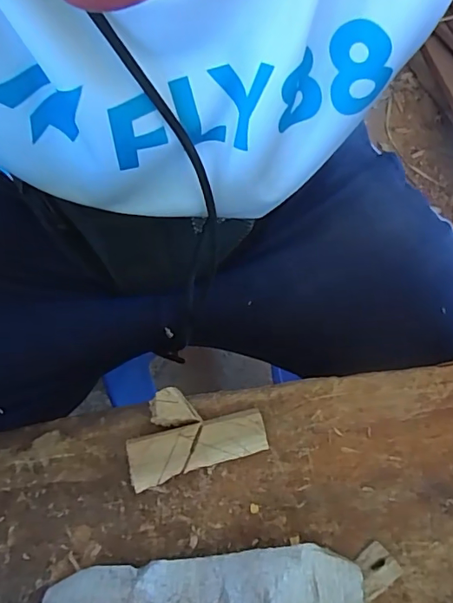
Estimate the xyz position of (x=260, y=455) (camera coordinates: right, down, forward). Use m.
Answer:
(0.015, 0.069, 0.223)

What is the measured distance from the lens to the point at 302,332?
440 millimetres

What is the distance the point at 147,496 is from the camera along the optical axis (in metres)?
0.217

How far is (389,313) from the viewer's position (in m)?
0.430

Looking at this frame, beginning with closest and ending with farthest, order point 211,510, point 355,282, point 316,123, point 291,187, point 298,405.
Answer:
point 211,510
point 298,405
point 316,123
point 291,187
point 355,282

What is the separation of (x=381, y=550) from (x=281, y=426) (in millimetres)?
63

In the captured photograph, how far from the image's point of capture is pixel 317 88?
0.867 feet

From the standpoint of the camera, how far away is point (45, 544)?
21.0cm

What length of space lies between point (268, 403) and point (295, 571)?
73 millimetres

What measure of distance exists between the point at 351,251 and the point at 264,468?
0.273m

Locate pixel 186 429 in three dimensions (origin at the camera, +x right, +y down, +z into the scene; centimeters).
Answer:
(-1.8, 5.6, 21.9)

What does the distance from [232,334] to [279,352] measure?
4.5 centimetres

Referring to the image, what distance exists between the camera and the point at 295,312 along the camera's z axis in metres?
0.443

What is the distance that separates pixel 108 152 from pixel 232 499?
185 mm

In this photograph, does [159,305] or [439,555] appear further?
[159,305]

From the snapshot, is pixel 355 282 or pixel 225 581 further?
pixel 355 282

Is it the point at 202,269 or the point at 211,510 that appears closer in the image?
the point at 211,510

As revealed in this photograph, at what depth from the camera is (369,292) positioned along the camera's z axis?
0.437 m

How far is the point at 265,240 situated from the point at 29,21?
28.6 centimetres

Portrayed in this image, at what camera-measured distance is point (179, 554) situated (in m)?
0.205

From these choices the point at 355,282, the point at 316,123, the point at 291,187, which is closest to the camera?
the point at 316,123

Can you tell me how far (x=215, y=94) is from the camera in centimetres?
26.3

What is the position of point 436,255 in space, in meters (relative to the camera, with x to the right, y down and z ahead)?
(0.193, -0.043, 0.448)
